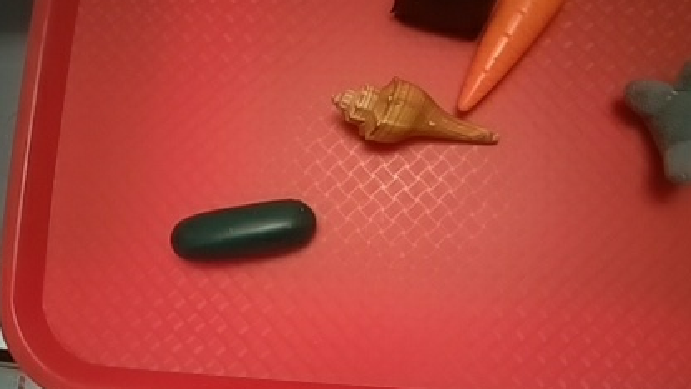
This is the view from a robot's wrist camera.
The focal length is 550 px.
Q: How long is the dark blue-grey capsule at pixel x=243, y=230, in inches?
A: 3.0 inches or so.
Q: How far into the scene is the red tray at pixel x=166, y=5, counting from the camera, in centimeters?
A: It's about 30.9 centimeters away.
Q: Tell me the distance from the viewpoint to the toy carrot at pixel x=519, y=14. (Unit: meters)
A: I'd estimate 0.283 meters.
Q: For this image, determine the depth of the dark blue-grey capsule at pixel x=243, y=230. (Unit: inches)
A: Depth: 11.1 inches.
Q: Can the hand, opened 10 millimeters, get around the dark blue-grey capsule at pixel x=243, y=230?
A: no
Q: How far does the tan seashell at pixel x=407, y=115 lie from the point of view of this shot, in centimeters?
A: Maybe 28.2 centimeters.
